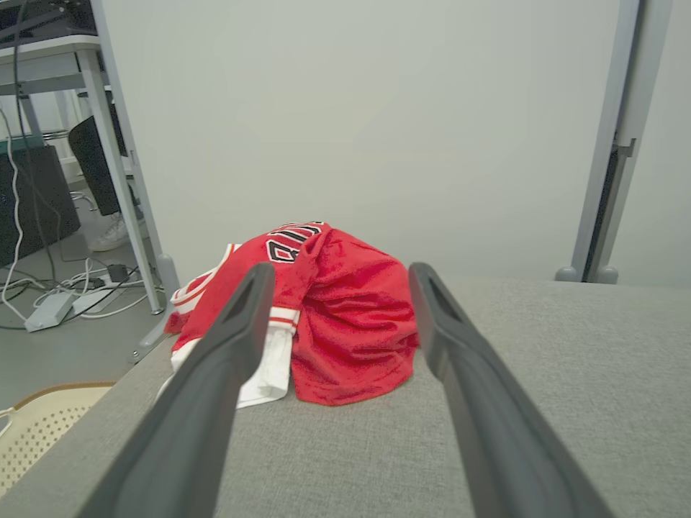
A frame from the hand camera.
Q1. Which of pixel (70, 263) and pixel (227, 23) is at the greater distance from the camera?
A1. pixel (70, 263)

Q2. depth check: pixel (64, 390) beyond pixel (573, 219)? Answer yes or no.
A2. no

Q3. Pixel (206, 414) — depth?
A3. 6.6 centimetres

